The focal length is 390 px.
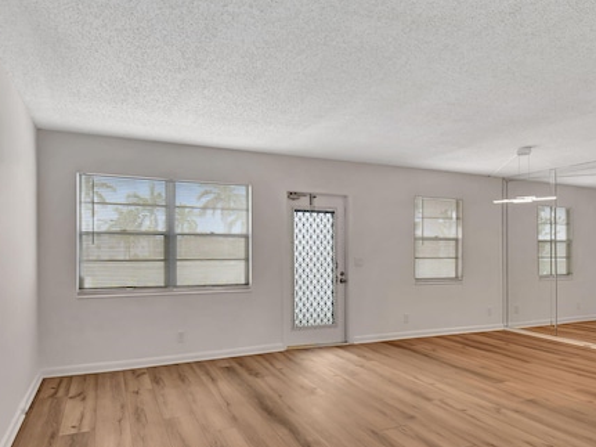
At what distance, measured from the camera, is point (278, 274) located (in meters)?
5.11

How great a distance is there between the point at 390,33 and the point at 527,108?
76.0 inches

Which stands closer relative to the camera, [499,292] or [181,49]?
[181,49]

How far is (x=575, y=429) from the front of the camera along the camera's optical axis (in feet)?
9.27

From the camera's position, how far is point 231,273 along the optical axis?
4912 mm

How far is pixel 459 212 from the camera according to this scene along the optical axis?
21.4 feet

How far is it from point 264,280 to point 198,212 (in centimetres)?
120

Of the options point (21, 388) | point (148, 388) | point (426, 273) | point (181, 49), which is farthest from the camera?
point (426, 273)

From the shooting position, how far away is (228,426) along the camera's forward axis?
2817mm

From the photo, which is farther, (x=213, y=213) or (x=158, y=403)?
(x=213, y=213)

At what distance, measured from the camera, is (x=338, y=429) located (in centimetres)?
280

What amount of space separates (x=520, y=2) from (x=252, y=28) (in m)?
1.36

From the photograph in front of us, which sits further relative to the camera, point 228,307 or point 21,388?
point 228,307

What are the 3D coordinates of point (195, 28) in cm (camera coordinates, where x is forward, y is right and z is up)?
(222, -57, 108)

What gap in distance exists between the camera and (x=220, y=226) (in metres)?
4.90

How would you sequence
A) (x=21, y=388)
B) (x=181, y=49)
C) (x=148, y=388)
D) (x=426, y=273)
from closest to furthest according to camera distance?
(x=181, y=49) → (x=21, y=388) → (x=148, y=388) → (x=426, y=273)

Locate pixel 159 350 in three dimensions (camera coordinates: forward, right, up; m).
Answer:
(4.41, -1.60, -1.47)

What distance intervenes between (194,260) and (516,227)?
535cm

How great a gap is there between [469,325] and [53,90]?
20.9 feet

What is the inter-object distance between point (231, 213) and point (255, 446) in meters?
2.97

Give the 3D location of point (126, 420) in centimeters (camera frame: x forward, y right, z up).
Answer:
(291, -132, -152)

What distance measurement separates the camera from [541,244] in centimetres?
651

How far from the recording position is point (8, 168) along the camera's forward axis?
107 inches
